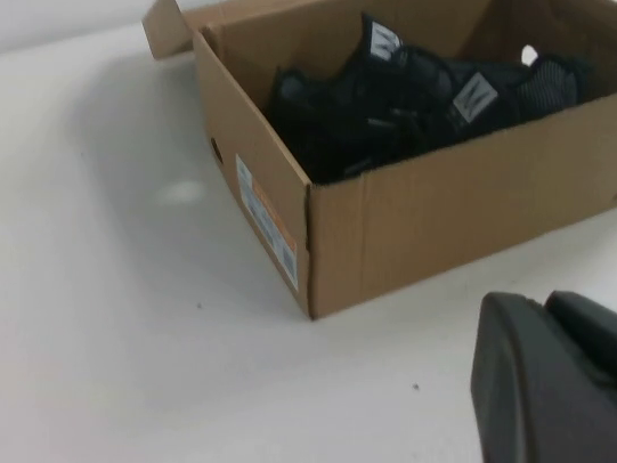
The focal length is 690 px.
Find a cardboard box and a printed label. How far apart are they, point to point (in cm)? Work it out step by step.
Cardboard box: at (349, 241), depth ≈ 44.4 cm
Printed label: at (476, 95), depth ≈ 48.9 cm
Offset in the image plane ≈ 13.8 cm
Depth offset = 48.9 − 44.4 = 4.5 cm
Total distance = √(offset in the image plane² + depth offset²) = √(13.8² + 4.5²) = 14.5 cm
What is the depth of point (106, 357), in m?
0.48
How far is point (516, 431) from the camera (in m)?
0.07
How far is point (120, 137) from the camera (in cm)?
66.3
